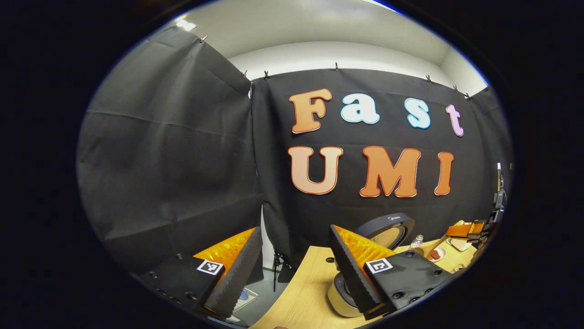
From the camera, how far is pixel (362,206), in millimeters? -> It's roughly 737 mm from the lens.
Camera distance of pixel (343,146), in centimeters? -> About 77.7 cm from the camera.
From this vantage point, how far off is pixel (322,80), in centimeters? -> Maybe 82.2 cm.
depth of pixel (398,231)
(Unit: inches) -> Looks like 11.5 in.
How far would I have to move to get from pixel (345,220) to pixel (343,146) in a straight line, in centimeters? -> 49.2 cm
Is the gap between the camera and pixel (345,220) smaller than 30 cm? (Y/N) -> N
